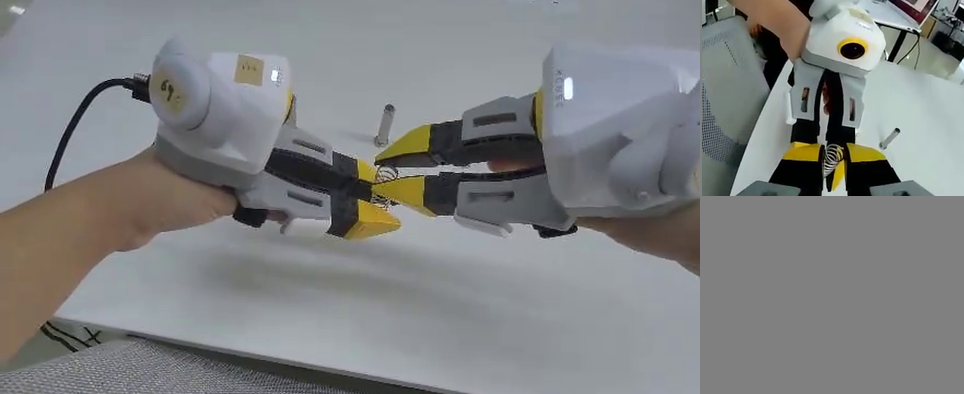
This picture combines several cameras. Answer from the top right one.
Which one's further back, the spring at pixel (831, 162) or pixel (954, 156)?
pixel (954, 156)

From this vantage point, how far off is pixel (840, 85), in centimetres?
17.4 cm

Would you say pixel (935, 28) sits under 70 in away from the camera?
no

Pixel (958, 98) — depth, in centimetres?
63.2 cm

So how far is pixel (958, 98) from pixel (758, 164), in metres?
0.845 m

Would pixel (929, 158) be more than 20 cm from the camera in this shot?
yes

